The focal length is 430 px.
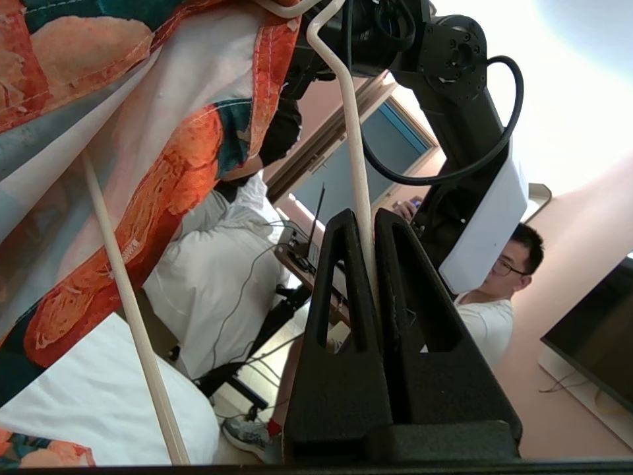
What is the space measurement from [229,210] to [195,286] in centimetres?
37.3

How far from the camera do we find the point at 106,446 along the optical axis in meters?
0.497

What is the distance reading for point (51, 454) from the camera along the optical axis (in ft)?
1.437

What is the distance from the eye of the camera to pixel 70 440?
0.466 metres

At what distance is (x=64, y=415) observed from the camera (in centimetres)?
49.1

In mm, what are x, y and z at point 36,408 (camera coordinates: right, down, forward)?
(-310, 189, 474)

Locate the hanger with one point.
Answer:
[358, 165]

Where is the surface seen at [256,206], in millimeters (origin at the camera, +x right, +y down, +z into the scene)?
(-237, -123, 1697)

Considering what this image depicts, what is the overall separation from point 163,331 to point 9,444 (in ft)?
2.954

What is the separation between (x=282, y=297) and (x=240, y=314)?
199 mm

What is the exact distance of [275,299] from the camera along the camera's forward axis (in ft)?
4.803

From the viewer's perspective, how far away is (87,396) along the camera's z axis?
1.765 feet

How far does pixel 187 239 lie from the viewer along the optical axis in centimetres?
131.3

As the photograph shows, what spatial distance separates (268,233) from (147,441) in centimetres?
110.5

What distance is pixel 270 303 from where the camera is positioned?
1439 millimetres
